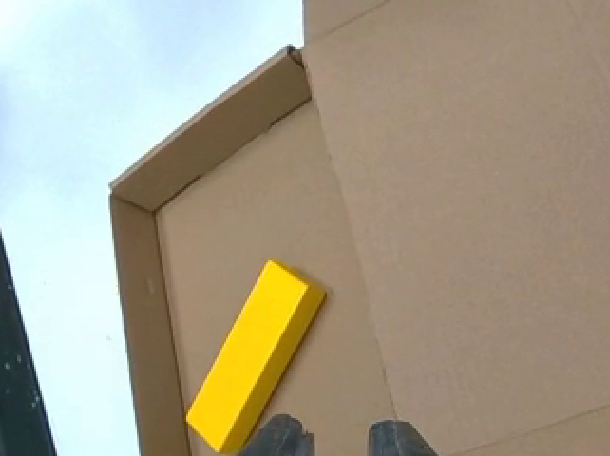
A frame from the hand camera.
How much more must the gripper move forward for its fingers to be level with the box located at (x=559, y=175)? 13.6 cm
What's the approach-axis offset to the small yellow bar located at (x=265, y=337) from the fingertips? 13.3 cm
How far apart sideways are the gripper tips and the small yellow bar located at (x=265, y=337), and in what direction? 3.6 cm left
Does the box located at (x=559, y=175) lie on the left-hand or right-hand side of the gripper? right
